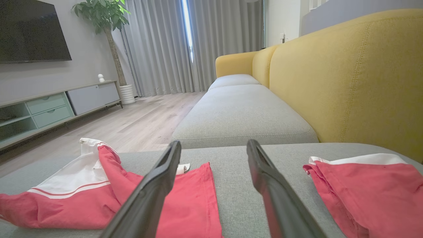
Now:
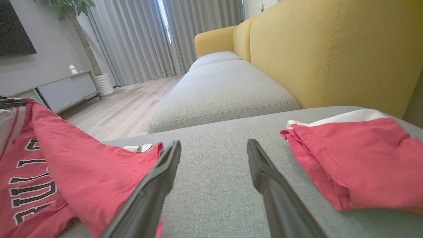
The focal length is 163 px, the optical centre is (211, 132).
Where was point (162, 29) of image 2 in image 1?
[186, 49]
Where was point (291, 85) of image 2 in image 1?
[310, 116]
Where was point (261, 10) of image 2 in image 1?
[283, 39]
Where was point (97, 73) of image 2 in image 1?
[122, 83]
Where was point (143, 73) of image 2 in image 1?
[164, 87]
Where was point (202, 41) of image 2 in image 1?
[222, 63]
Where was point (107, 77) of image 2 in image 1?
[131, 87]
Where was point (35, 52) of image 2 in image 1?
[70, 59]
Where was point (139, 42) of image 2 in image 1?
[164, 59]
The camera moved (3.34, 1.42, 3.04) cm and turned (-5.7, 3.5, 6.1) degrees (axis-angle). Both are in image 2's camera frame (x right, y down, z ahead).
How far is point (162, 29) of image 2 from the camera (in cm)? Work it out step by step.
Match in image 1: (186, 49)
Lens distortion: small
Corrected for the turn = (186, 49) rotated by (5.7, -3.5, -6.1) degrees = (164, 30)
Parallax in x = 164 - 162 = 2 px, too small to triangulate
Depth by eye ~ 314.6 cm
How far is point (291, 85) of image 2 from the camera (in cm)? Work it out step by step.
Match in image 1: (310, 116)
Lens distortion: small
Corrected for the turn = (310, 116) rotated by (5.7, -3.5, -6.1) degrees = (295, 90)
Parallax in y = 90 - 85 = 5 px, too small to triangulate
Depth by eye ~ 63.7 cm
